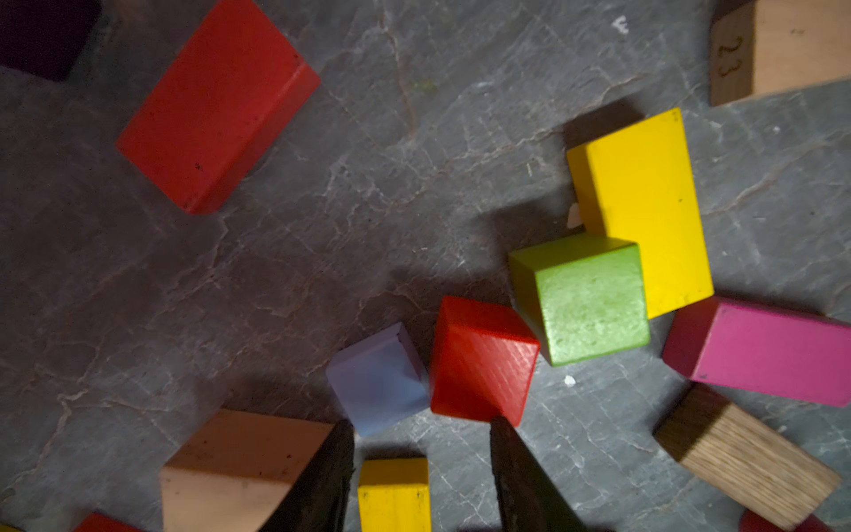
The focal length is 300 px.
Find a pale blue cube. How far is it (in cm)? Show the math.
Location: (378, 380)
Edges: (360, 341), (399, 420)
Apparent span = sqrt((399 - 360)^2 + (420 - 341)^2) = 88 px
Real span: about 3.1 cm
Distance from the camera = focal length * real span / apparent span = 300 * 3.1 / 88 = 10.6 cm
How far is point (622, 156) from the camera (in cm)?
9.3
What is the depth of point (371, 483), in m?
0.120
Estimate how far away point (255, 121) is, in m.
0.093
